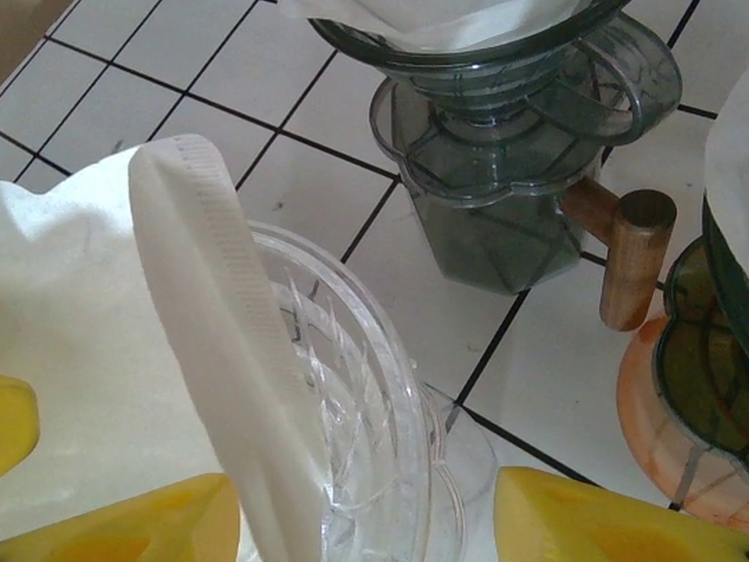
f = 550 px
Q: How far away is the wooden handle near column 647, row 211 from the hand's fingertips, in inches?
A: About 5.8 in from the wooden handle near column 647, row 211.
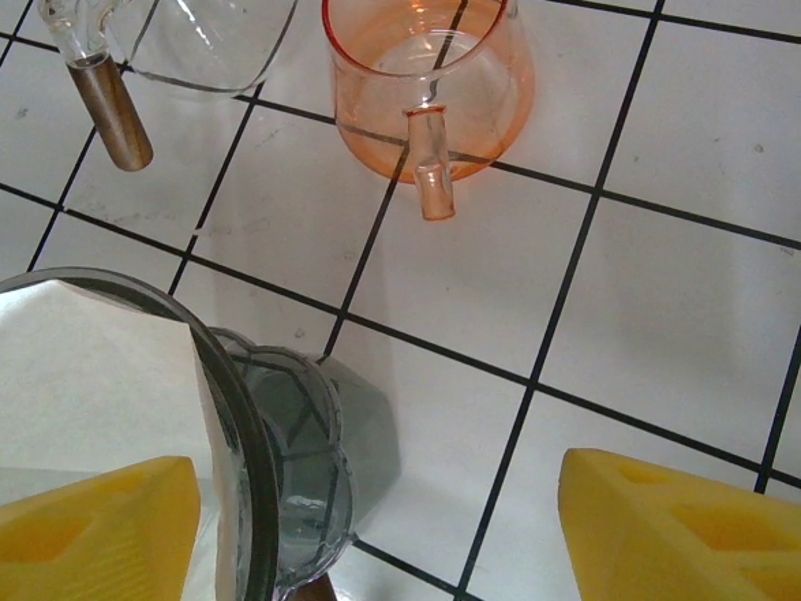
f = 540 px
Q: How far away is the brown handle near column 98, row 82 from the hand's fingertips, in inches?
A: About 9.3 in from the brown handle near column 98, row 82.
